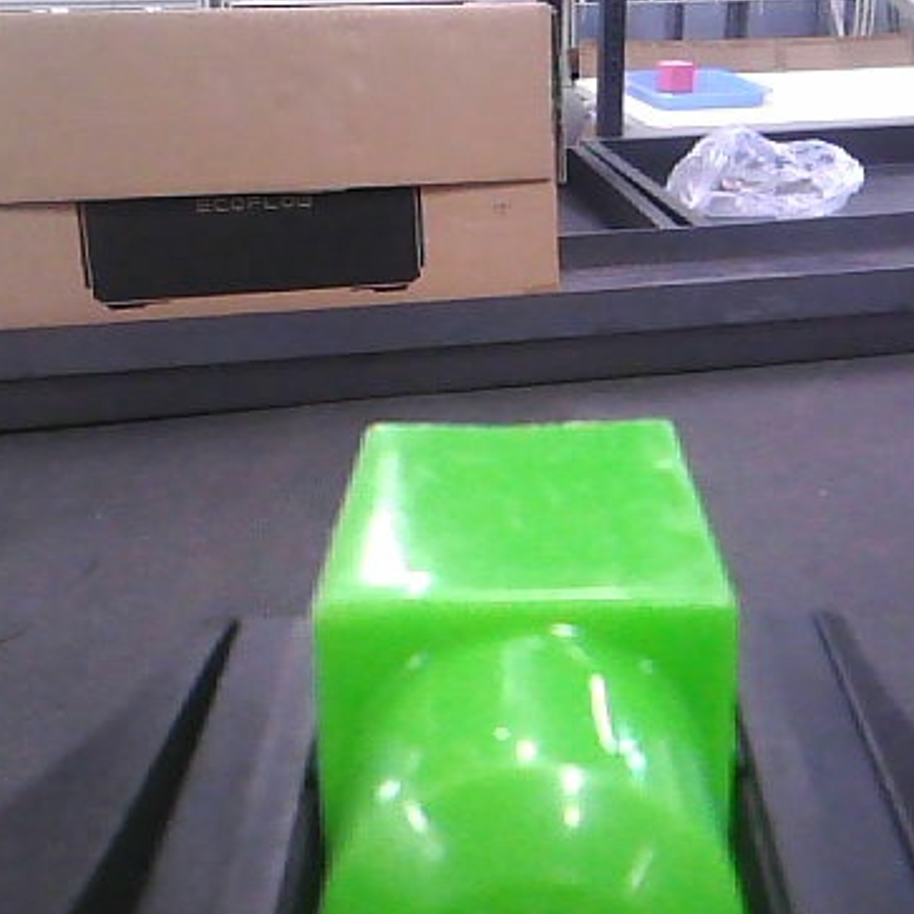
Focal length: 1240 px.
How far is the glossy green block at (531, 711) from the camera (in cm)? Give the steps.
Real size ≈ 3.0 cm
Opposite edges: (321, 714), (734, 710)
Size in pixels = √((734 - 321)² + (714 - 710)²) = 413 px
Distance = focal length · real size / size in pixels = 1240 · 3.0 / 413 = 9.0 cm
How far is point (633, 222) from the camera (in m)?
1.531
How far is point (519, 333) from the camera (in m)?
0.925
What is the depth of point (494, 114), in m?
0.895
